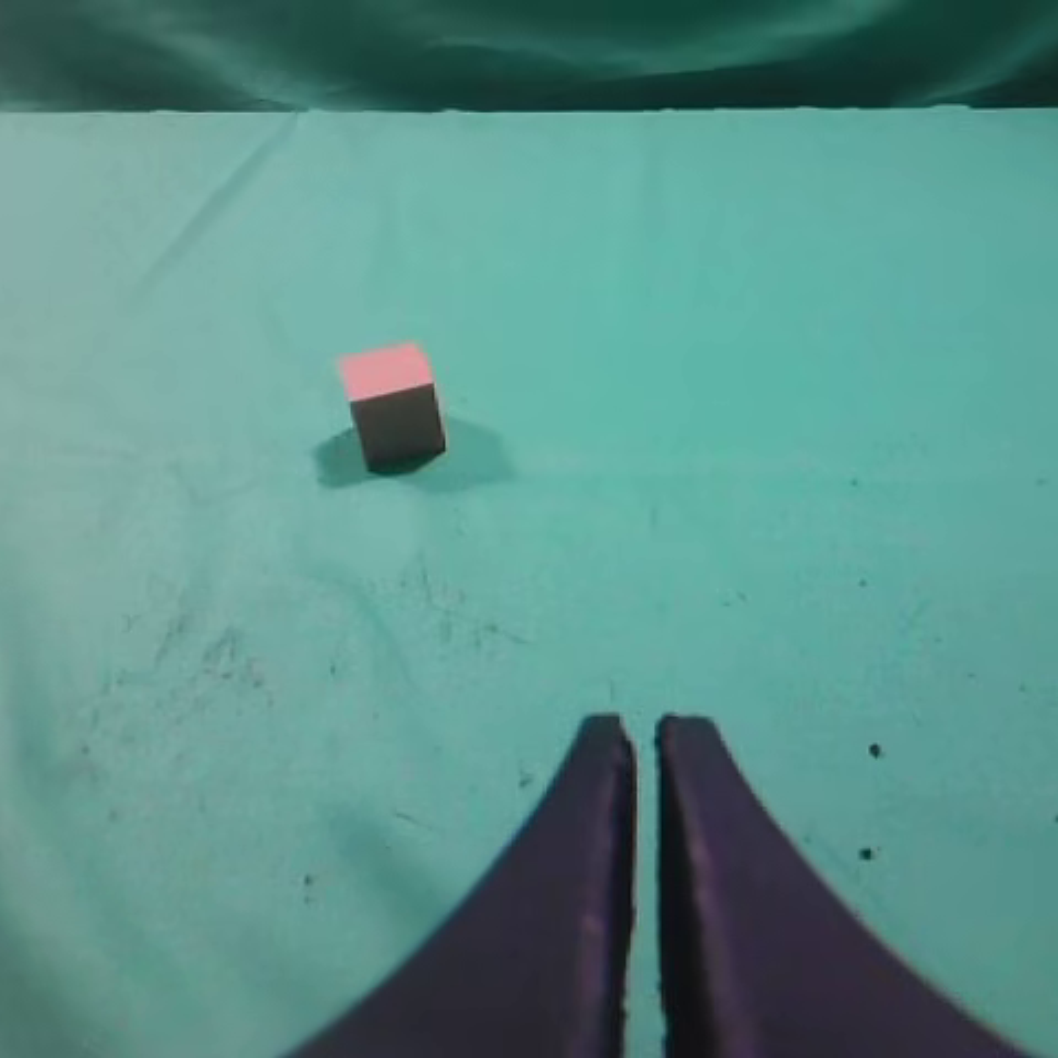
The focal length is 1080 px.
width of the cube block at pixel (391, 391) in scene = 2.9 centimetres
